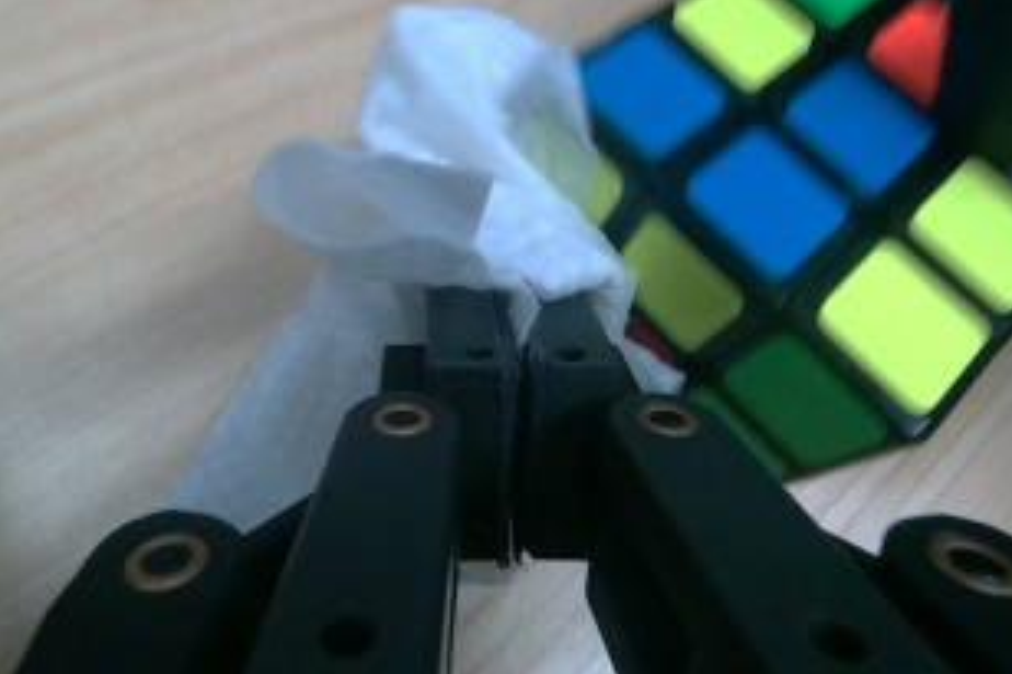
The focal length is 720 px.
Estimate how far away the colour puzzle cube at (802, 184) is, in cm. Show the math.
True size ≈ 5.4 cm
Edge pixels: (644, 20), (982, 371)
Size in pixels = sqrt((982 - 644)^2 + (371 - 20)^2) = 487 px
Depth = focal length * true size / size in pixels = 720 * 5.4 / 487 = 8.0 cm
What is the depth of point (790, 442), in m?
0.083
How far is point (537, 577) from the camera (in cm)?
11.4
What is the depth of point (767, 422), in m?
0.085
